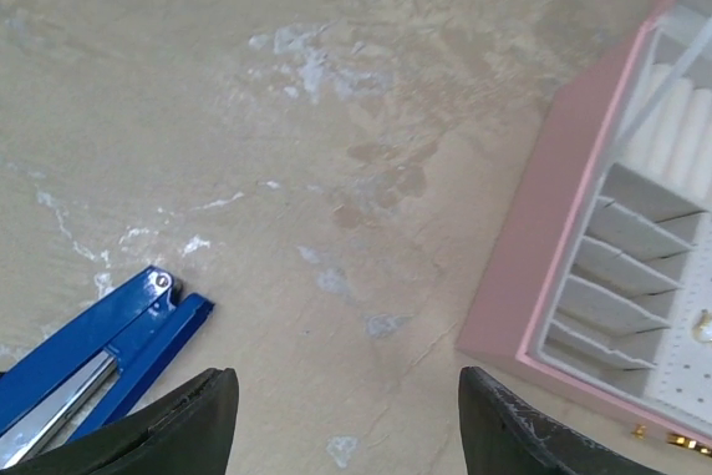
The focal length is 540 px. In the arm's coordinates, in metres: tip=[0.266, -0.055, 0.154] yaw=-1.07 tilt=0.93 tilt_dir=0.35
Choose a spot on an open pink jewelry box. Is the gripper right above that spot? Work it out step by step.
Open pink jewelry box: pixel (547, 235)
Going straight down, the gripper lands at: (304, 358)
Error right in the image ≈ 0.106 m
Error up in the image ≈ 0.061 m
Image right, in the arm's axes = (cos(yaw), sin(yaw)) = (cos(-1.07), sin(-1.07)) = (0.480, -0.877)
Image up, in the arm's axes = (-sin(yaw), cos(yaw)) = (0.877, 0.480)
Move = error right × image right + error up × image up = 0.106 × (0.480, -0.877) + 0.061 × (0.877, 0.480) = (0.104, -0.064) m
Target = tip + move = (0.266, -0.055) + (0.104, -0.064) = (0.370, -0.119) m
Distance to move = √(0.104² + (-0.064)²) = 0.122 m
Lined up (within 0.02 m)? 0.122 ≥ 0.02, so no
